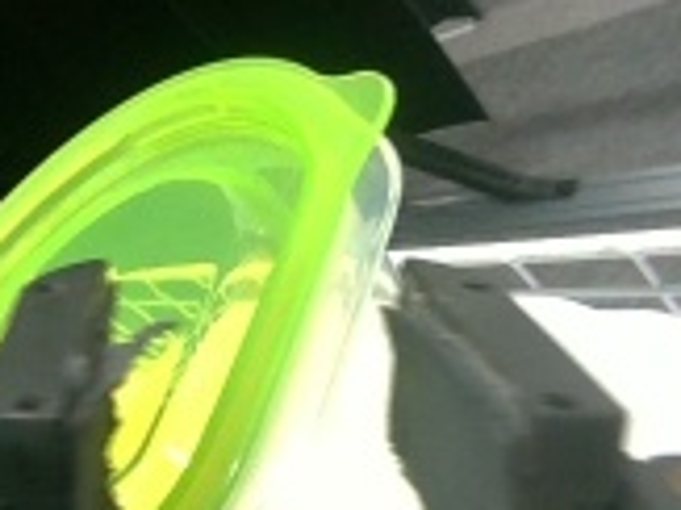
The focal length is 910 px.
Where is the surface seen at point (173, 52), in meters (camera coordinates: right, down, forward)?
(-0.267, -0.322, 1.428)

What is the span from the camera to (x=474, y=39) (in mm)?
1949

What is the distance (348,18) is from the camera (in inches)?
57.83

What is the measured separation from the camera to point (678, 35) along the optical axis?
1.616 metres

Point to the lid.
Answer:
(173, 286)

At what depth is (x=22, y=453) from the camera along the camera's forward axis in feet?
0.244

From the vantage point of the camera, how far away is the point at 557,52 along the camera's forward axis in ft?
5.815

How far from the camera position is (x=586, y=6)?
1798mm

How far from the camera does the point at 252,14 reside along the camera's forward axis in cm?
146.9

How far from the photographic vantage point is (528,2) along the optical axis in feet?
6.283
